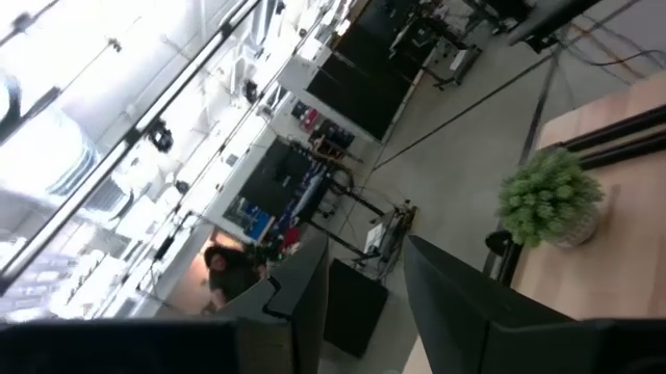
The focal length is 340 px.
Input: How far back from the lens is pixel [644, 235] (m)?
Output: 0.45 metres
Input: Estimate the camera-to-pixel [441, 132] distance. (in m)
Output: 3.83 metres
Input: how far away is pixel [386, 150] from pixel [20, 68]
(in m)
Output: 4.28 metres
